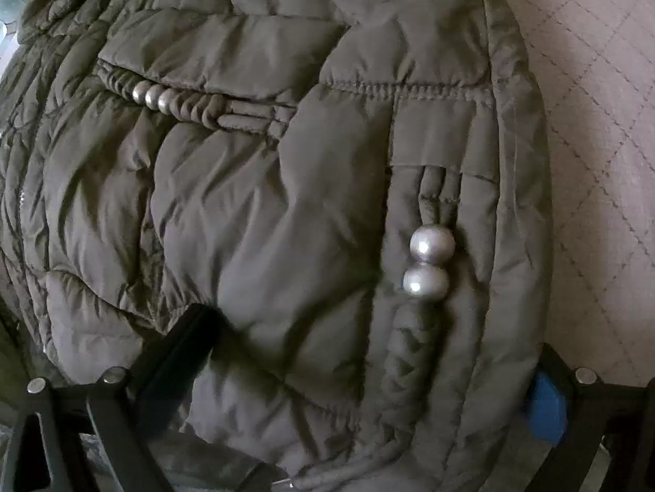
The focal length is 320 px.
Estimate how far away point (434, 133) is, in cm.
8.4
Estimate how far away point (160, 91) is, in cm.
11.2
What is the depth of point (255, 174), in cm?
9.3
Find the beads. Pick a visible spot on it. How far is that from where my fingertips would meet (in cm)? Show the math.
Where the fingertips would meet: pixel (348, 298), depth ≈ 12.9 cm
Beads: pixel (427, 264), depth ≈ 7.7 cm
Forward = object depth − fingertip depth = 7.7 − 12.9 = -5.2 cm
Right of the fingertips ≈ 1.9 cm
Down from the fingertips ≈ -2.3 cm
Total distance = √(forward² + right² + down²) = √((-5.2)² + 1.9² + (-2.3)²) = 6.0 cm
